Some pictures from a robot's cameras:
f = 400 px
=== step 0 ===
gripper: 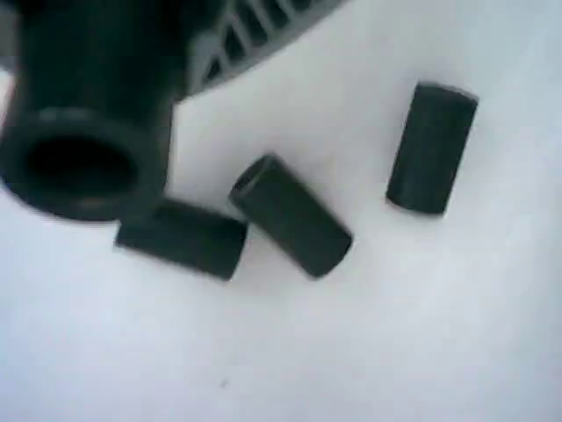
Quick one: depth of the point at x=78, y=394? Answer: 22.1 cm.
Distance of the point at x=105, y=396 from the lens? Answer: 22.2 cm.
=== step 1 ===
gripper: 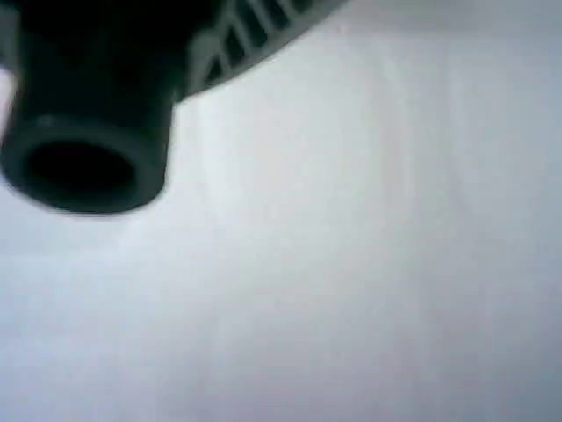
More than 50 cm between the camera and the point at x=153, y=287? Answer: No.
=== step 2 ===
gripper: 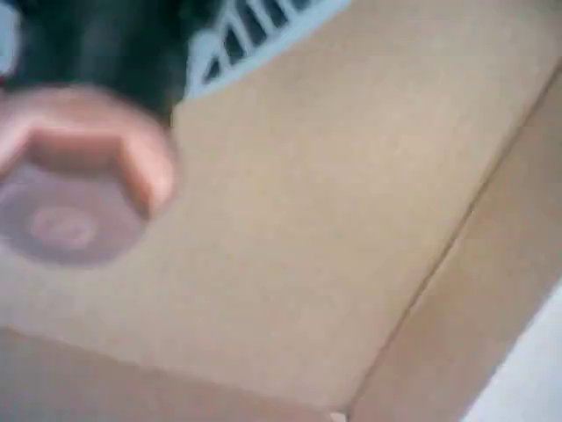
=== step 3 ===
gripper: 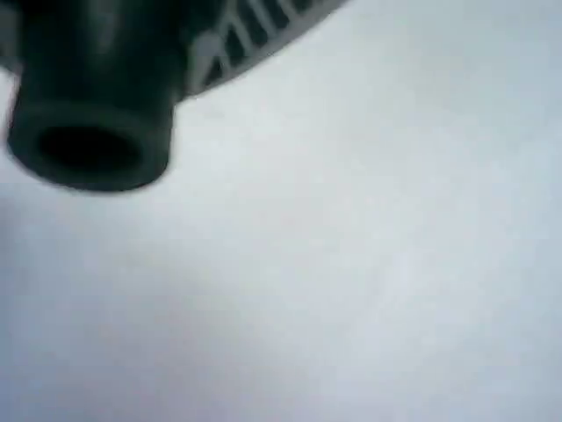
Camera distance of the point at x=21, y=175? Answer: 17.1 cm.
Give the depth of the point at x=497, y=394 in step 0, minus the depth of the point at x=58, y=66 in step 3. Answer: 16.8 cm.
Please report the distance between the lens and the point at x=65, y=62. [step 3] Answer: 5.8 cm.
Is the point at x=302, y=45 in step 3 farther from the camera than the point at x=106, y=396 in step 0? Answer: No.
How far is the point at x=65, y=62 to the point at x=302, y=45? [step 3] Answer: 10.7 cm.
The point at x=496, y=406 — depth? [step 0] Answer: 22.4 cm.
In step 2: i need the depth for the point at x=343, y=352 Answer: 24.6 cm.
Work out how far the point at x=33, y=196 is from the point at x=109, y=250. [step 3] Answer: 3.9 cm.
